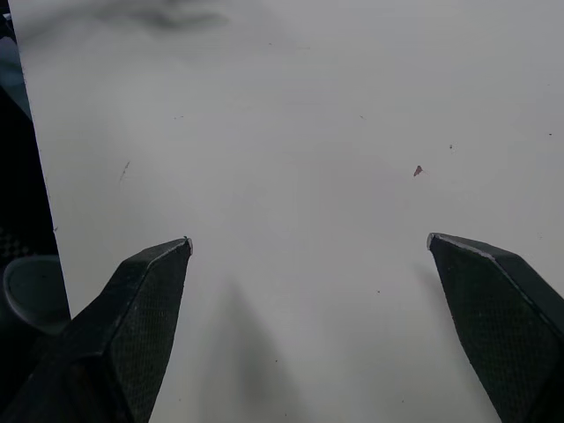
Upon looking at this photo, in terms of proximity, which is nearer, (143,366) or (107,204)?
(143,366)

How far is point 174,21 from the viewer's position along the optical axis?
266 mm

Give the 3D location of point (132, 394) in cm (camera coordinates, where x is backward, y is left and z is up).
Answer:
(-6.3, 2.8, -3.3)

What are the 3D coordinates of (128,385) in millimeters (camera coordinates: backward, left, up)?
(-61, 28, -31)

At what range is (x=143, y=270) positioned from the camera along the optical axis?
7.3 cm

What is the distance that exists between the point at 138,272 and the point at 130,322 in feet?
0.04

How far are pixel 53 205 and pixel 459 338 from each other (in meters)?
0.18

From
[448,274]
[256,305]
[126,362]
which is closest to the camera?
[126,362]

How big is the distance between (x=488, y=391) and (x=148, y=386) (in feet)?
0.23

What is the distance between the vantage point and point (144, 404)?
0.07m

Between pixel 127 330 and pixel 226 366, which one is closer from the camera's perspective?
pixel 127 330

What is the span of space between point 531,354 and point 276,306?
0.260 feet

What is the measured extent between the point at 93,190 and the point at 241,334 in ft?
0.35

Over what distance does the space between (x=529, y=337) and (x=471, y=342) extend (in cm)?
1.8

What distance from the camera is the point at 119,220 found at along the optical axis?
15.5 cm

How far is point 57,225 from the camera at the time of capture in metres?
0.16

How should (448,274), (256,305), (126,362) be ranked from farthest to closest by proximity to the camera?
(256,305), (448,274), (126,362)

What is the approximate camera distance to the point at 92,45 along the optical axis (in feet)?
0.84

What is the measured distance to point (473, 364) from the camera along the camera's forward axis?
7.8 cm

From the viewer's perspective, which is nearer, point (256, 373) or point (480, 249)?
point (480, 249)

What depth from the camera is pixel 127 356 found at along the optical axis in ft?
0.20

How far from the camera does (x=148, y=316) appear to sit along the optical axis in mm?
71

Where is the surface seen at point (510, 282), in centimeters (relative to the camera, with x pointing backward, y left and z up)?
(-6.9, -4.6, -1.4)
